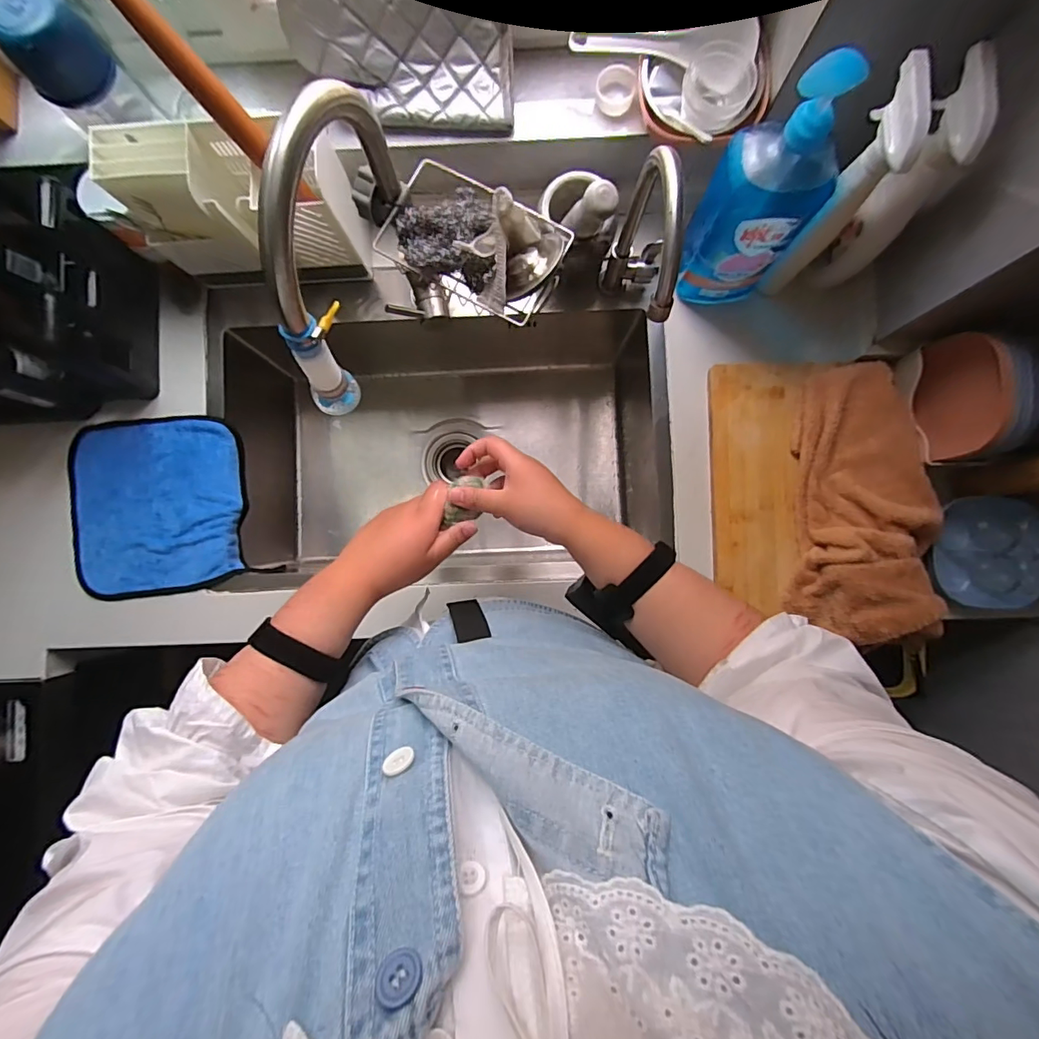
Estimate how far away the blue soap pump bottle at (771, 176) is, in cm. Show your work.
Edges: (868, 62), (676, 290)
True span ≈ 33.1 cm
Apparent span = √((868 − 676)² + (290 − 62)²) = 298 px
Focal length ≈ 480 px
Distance from the camera = focal length × true span / apparent span = 480 × 33.1 / 298 = 53.3 cm
